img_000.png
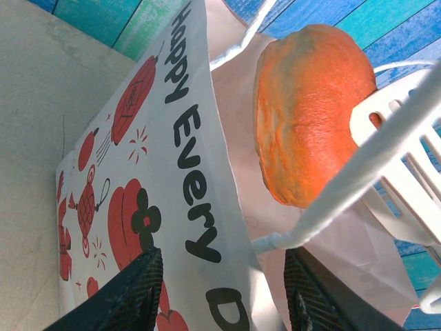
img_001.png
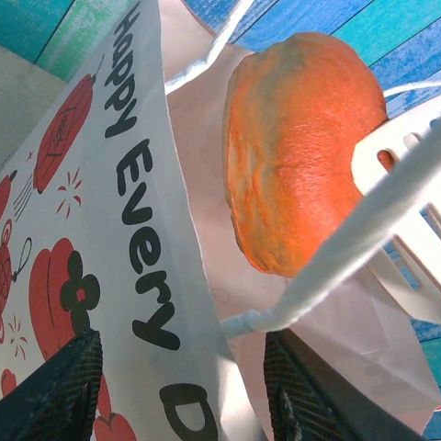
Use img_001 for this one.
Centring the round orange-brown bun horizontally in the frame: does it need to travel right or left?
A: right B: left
B

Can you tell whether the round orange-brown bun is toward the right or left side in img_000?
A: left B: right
B

